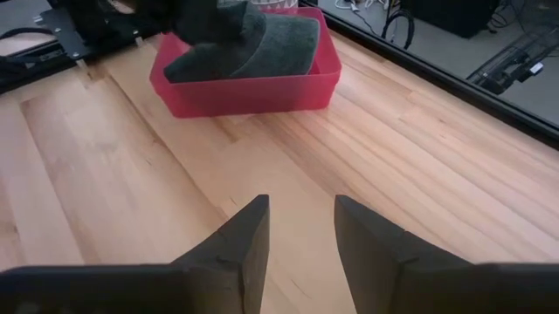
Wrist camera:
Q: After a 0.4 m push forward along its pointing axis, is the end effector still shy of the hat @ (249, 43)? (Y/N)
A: N
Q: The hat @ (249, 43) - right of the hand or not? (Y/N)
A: N
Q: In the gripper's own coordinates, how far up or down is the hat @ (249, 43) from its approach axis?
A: 0.067 m up
